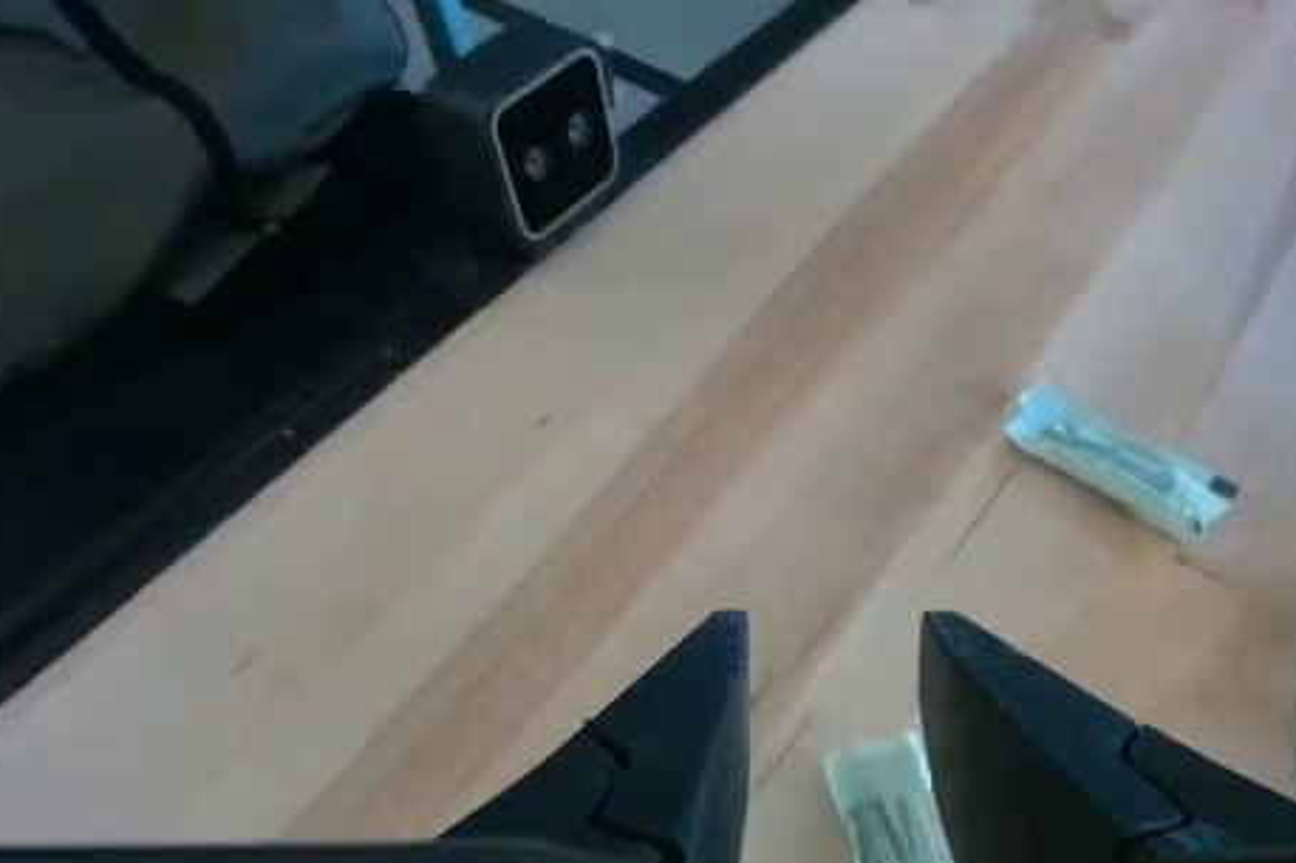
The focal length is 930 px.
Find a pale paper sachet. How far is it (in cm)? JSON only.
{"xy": [1178, 496], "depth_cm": 22.9}
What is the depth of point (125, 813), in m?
0.191
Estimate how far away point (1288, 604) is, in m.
0.225
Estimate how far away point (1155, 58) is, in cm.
35.3
